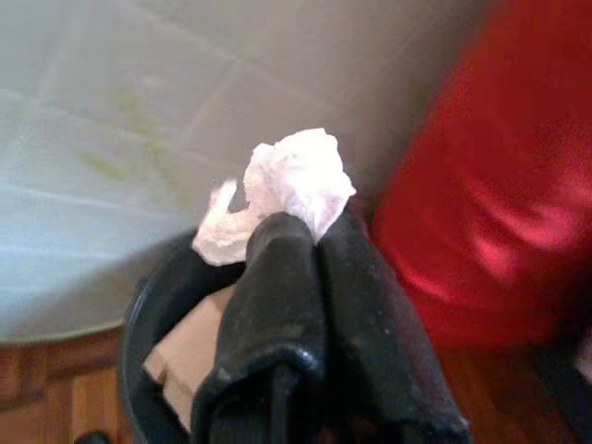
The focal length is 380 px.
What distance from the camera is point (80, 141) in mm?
282

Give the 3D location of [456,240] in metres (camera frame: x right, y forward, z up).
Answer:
(0.145, 0.335, -0.019)

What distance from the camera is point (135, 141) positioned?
0.988 feet

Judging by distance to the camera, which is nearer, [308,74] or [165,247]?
[308,74]

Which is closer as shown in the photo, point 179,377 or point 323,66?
point 323,66

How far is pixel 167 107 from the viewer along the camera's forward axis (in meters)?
0.280

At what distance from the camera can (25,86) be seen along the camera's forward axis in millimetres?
229

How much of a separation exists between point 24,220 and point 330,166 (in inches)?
14.42

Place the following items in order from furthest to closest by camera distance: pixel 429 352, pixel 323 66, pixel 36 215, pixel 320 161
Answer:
pixel 36 215 → pixel 323 66 → pixel 320 161 → pixel 429 352

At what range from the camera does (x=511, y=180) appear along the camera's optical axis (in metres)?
0.248

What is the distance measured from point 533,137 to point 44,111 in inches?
12.23

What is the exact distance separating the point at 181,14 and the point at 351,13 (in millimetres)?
115

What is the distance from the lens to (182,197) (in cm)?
39.2

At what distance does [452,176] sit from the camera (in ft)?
0.926

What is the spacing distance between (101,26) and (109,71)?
3.2 centimetres

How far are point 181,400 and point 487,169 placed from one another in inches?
17.86

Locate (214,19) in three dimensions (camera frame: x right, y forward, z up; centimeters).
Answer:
(-5.0, 23.0, 12.4)

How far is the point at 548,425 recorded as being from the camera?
81.1cm

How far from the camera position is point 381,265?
6.8cm

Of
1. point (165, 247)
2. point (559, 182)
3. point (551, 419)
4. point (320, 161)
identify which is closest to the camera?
point (320, 161)

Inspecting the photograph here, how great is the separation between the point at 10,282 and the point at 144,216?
19.8 cm

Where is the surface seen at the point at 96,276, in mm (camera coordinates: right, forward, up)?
(-265, 497, -75)

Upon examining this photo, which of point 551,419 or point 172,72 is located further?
point 551,419
